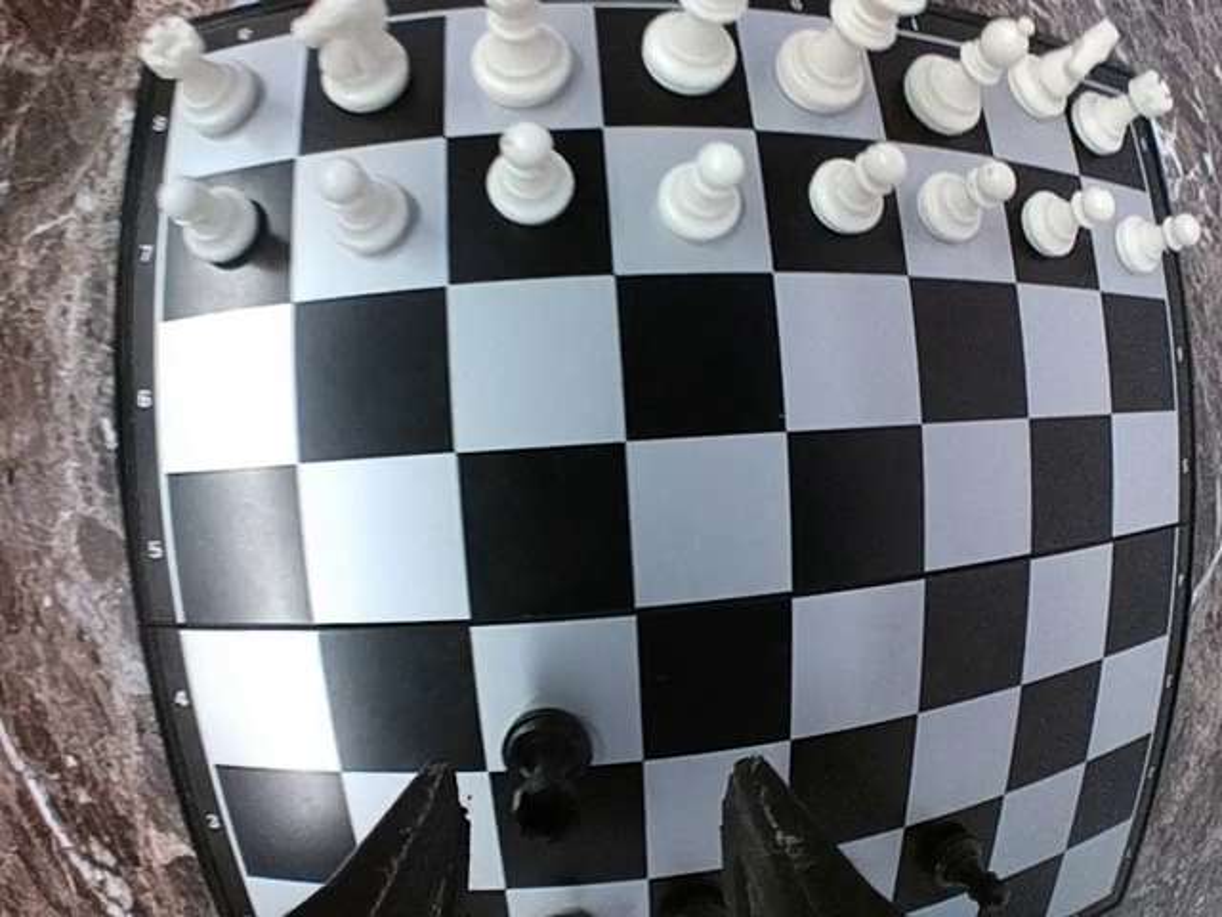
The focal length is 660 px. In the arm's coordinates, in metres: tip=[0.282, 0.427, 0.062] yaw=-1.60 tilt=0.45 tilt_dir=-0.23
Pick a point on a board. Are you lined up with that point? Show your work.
Board: at (787, 491)
Where the gripper would land: (584, 728)
Gap right in the image ~ 0.041 m
Gap up in the image ~ 0.045 m
Image right, in the arm's axes = (cos(yaw), sin(yaw)) = (cos(-1.60), sin(-1.60)) = (-0.029, -1.000)
Image up, in the arm's axes = (-sin(yaw), cos(yaw)) = (1.000, -0.029)
Move = gap right * image right + gap up * image up = 0.041 * (-0.029, -1.000) + 0.045 * (1.000, -0.029) = (0.044, -0.042) m
Target = tip + move = (0.282, 0.427) + (0.044, -0.042) = (0.326, 0.385) m
Length of the move = sqrt(0.044**2 + (-0.042)**2) = 0.061 m
Lined up (within 0.02 m)? 0.061 >= 0.02, so no
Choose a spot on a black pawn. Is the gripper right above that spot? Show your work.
Black pawn: at (951, 858)
Where the gripper would land: (584, 728)
Gap right in the image ~ 0.089 m
Gap up in the image ~ -0.046 m
Image right, in the arm's axes = (cos(yaw), sin(yaw)) = (cos(-1.60), sin(-1.60)) = (-0.029, -1.000)
Image up, in the arm's axes = (-sin(yaw), cos(yaw)) = (1.000, -0.029)
Move = gap right * image right + gap up * image up = 0.089 * (-0.029, -1.000) + (-0.046) * (1.000, -0.029) = (-0.049, -0.088) m
Target = tip + move = (0.282, 0.427) + (-0.049, -0.088) = (0.233, 0.339) m
Length of the move = sqrt((-0.049)**2 + (-0.088)**2) = 0.101 m
Lined up (within 0.02 m)? 0.101 >= 0.02, so no
